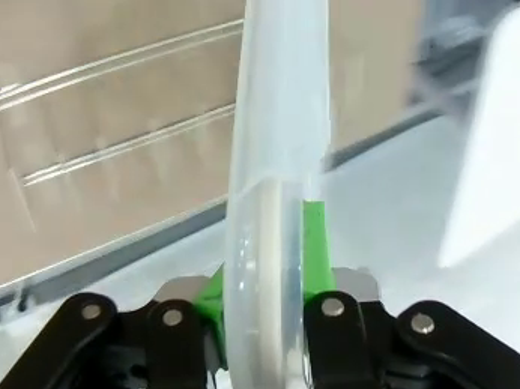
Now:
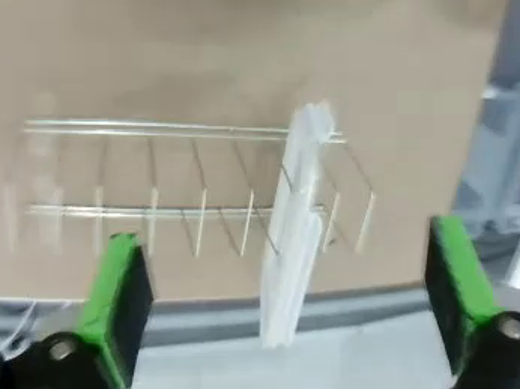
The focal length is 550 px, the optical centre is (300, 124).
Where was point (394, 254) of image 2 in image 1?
[378, 102]
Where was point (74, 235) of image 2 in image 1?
[81, 187]
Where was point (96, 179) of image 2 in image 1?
[91, 126]
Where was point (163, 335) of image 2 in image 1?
[157, 239]
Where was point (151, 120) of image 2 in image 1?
[124, 51]
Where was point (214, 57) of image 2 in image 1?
out of view
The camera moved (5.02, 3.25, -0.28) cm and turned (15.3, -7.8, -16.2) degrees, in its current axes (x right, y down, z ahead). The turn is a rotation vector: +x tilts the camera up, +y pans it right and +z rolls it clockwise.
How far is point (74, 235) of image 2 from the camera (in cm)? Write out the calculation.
Match in image 1: (81, 187)
Lens distortion: too large to triangulate
Depth: about 50.2 cm
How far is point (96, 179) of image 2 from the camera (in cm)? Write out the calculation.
Match in image 1: (91, 126)
Lens distortion: too large to triangulate
Depth: about 48.6 cm
